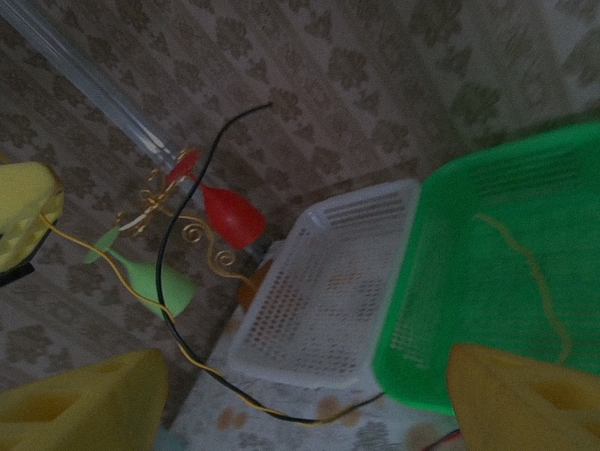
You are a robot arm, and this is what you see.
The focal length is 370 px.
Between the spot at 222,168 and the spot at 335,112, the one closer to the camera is the spot at 335,112.
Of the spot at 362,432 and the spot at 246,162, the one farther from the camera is the spot at 246,162.
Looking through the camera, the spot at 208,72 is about 66.1 cm away.
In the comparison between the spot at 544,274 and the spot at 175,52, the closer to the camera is the spot at 544,274.
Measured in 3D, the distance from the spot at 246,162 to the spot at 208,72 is 20.7 cm.
